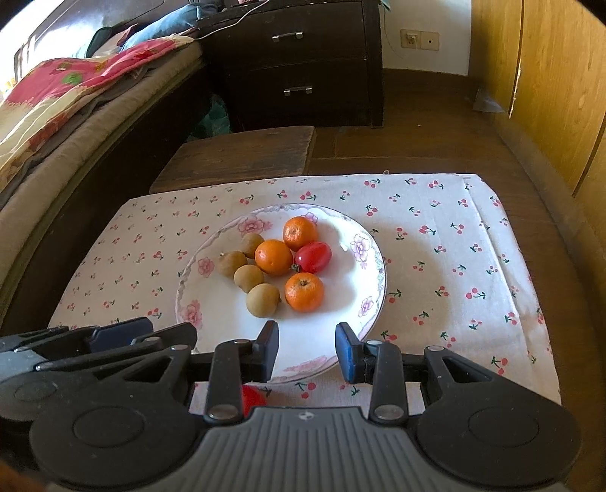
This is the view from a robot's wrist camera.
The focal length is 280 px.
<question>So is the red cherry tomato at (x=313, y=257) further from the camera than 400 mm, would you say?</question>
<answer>No</answer>
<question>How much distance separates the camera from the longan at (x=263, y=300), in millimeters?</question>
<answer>232 mm</answer>
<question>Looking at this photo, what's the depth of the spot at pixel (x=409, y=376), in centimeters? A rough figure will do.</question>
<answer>9 cm</answer>
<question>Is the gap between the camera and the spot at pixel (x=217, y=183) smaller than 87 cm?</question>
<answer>Yes</answer>
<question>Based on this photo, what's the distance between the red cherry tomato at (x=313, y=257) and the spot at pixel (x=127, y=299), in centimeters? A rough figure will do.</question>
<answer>23 cm</answer>
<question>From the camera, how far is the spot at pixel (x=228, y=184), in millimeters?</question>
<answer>387 mm</answer>
